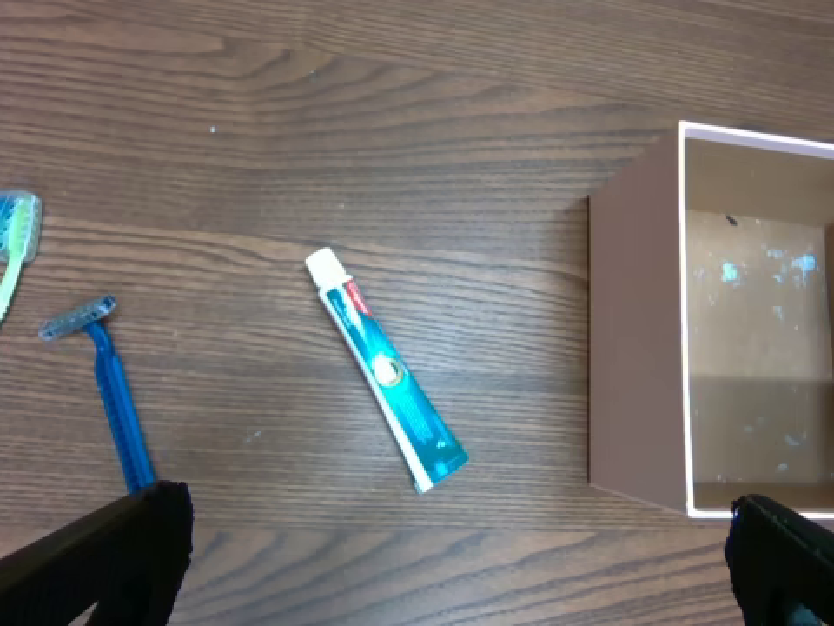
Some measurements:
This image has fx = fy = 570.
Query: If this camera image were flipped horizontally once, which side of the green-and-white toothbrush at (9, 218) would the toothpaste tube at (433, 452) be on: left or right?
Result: left
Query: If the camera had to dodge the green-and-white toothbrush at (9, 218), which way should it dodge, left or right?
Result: right
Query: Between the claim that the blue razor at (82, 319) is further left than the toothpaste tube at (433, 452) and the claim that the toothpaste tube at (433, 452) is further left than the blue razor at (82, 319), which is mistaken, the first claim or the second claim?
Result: the second claim
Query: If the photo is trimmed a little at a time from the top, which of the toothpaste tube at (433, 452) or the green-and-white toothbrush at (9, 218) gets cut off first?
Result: the green-and-white toothbrush
